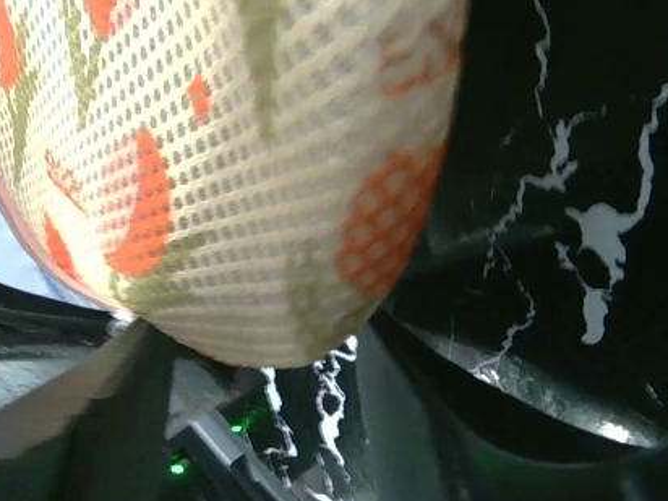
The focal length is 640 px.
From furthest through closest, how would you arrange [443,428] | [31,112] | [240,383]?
[240,383]
[31,112]
[443,428]

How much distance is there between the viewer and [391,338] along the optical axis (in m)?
0.121

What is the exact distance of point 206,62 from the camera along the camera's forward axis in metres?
0.092

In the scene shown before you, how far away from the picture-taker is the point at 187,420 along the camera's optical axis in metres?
0.155

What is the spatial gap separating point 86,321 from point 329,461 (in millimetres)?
106

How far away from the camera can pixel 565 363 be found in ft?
0.385

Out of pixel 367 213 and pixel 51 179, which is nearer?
pixel 367 213

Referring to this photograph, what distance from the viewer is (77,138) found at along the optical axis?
0.119m

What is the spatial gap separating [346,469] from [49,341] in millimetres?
112

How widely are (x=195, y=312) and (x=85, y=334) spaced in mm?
54

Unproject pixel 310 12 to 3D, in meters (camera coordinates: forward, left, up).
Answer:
(0.080, 0.003, 0.030)

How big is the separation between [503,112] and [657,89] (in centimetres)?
2.4

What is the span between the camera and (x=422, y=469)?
8.8cm

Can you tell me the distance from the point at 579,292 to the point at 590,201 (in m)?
0.017

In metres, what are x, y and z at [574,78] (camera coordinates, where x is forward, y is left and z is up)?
(0.090, -0.033, 0.024)

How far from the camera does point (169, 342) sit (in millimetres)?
130

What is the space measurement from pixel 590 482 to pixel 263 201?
0.065 m

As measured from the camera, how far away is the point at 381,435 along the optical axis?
0.121m

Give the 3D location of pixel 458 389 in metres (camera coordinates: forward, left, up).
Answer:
(0.096, -0.018, -0.020)

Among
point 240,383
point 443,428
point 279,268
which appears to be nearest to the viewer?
point 443,428

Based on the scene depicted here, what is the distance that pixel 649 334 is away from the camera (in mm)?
101

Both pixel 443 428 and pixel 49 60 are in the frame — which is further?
pixel 49 60

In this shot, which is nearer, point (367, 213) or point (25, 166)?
point (367, 213)
